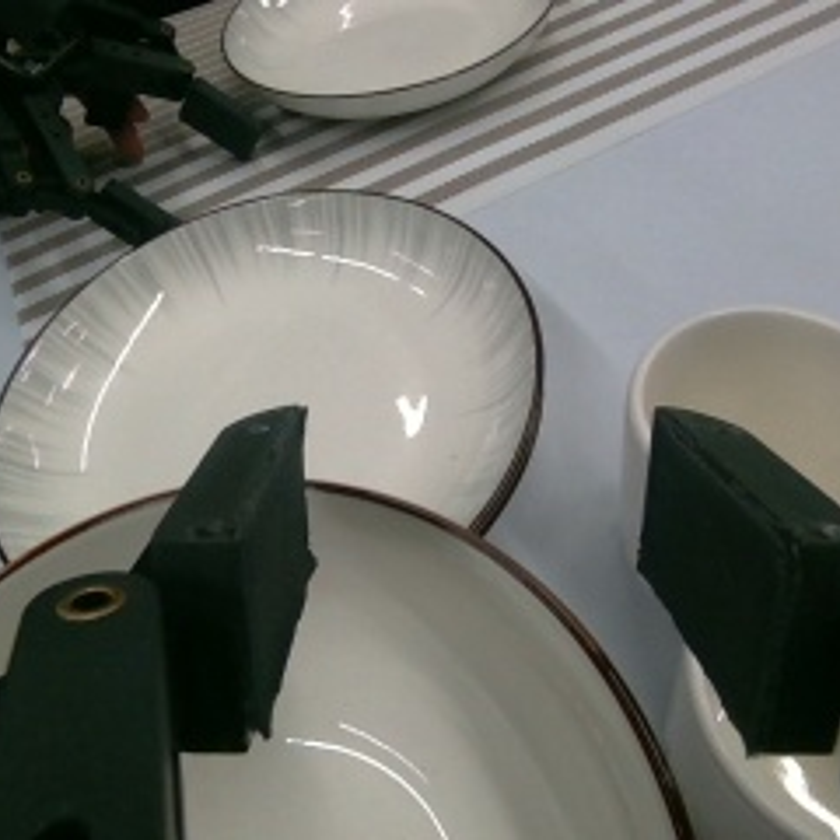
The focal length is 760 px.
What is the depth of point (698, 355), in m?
0.195
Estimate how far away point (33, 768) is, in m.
0.049
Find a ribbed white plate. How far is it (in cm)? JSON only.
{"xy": [271, 351], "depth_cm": 28.6}
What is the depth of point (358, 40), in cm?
43.3
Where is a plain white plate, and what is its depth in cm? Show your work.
Location: (376, 43)
Edges: (225, 59), (519, 59)
Size in pixels = 519 - 225 = 294 px
True size: about 15.3 cm
Depth = focal length * true size / size in pixels = 760 * 15.3 / 294 = 39.6 cm
